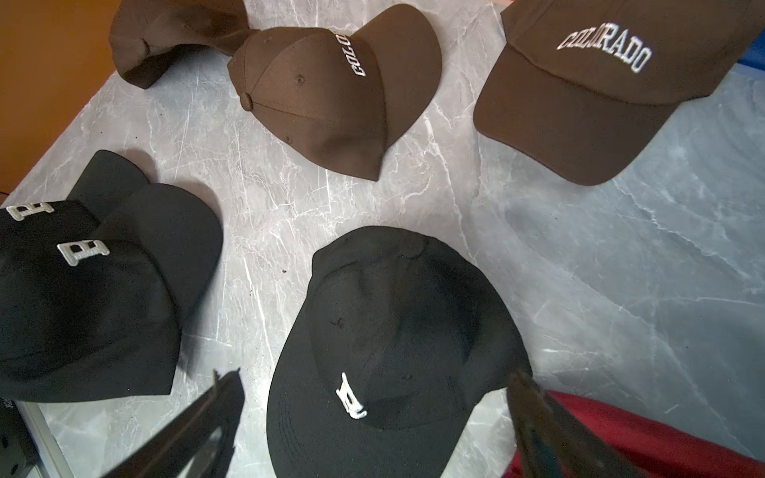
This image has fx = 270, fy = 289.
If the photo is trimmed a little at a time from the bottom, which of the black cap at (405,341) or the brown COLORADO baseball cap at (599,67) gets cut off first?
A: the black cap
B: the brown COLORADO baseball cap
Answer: A
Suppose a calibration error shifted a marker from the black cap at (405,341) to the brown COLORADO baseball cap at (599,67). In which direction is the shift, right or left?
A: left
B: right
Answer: B
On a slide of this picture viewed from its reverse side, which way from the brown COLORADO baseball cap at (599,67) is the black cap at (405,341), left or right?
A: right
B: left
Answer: A
